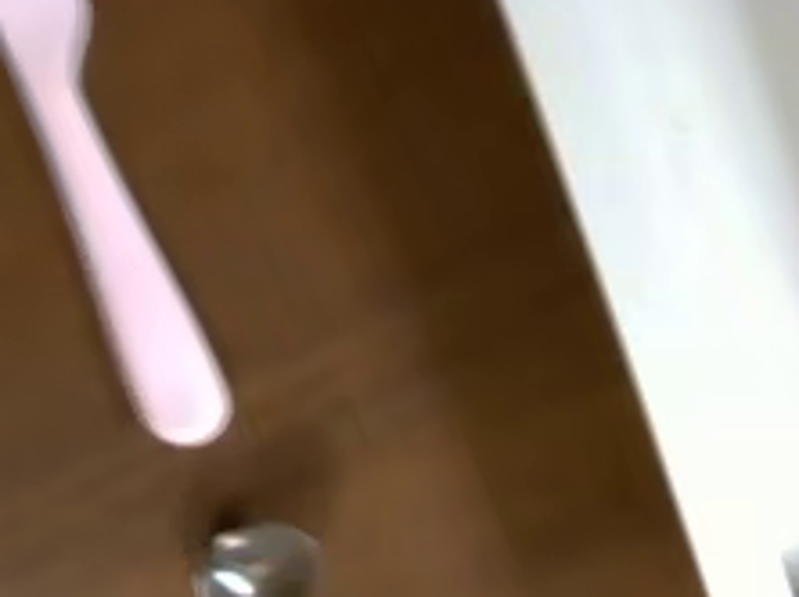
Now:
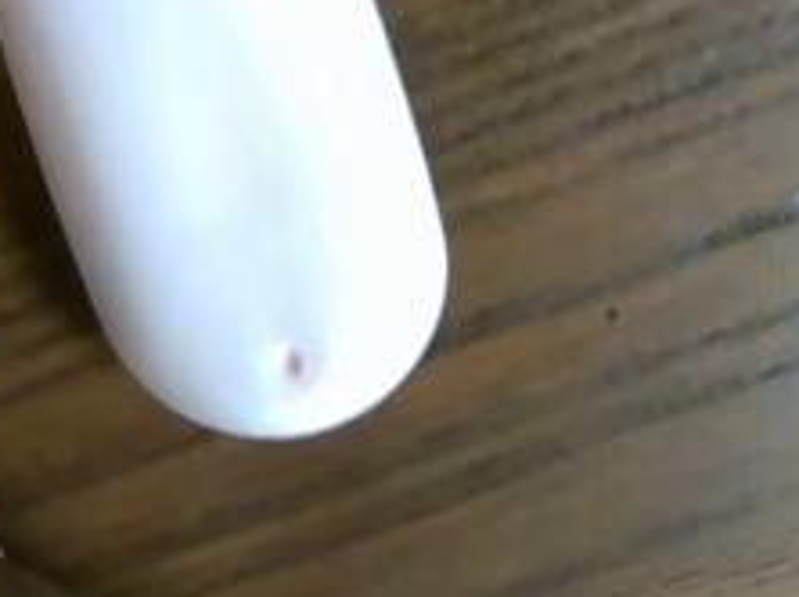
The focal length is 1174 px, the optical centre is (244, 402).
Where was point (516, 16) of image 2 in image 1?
[248, 343]
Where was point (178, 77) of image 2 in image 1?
[167, 364]
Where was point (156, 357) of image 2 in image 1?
[165, 431]
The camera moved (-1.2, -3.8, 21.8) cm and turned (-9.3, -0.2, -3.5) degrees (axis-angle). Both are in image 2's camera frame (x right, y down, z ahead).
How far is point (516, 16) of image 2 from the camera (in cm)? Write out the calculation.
Match in image 1: (248, 343)
Lens distortion: small
Corrected for the turn = (248, 343) rotated by (9.3, 0.2, 3.5) degrees = (262, 149)
Shift in x = 262 - 516 = -254 px
Pixels from centre = 262 - 244 = 18 px
Depth = (focal length · move right - pixels from centre · move ahead) / shift = (1174 · (-1.2) - 18 · 21.8) / (-254) = (-1408.8 - 392.4) / (-254) = -1801.2 / (-254) = 7.1 cm
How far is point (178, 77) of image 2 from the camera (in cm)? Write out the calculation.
Match in image 1: (167, 364)
Lens distortion: small
Corrected for the turn = (167, 364) rotated by (9.3, 0.2, 3.5) degrees = (178, 166)
Shift in y = 166 - 77 = 89 px
Pixels from centre = 166 - 402 = -236 px
Depth = (focal length · move down - pixels from centre · move ahead) / shift = (1174 · (-3.8) - (-236) · 21.8) / 89 = (-4461.2 - (-5144.8)) / 89 = 683.6 / 89 = 7.7 cm
